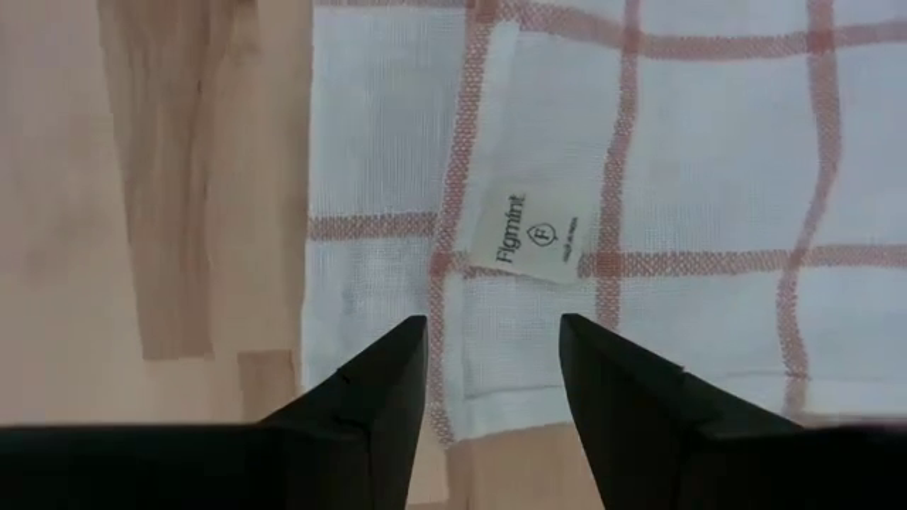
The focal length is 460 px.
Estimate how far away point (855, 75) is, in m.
0.137
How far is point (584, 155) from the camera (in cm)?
13.4
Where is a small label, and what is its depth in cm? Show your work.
Pixel: (536, 213)
Edge pixels: (481, 216), (584, 237)
Apparent size = sqrt((584 - 481)**2 + (237 - 216)**2) = 105 px
Physical size ~ 3.1 cm
Distance = focal length * physical size / apparent size = 460 * 3.1 / 105 = 13.6 cm
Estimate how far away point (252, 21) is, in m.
0.129
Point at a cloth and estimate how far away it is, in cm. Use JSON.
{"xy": [713, 108], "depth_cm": 13.7}
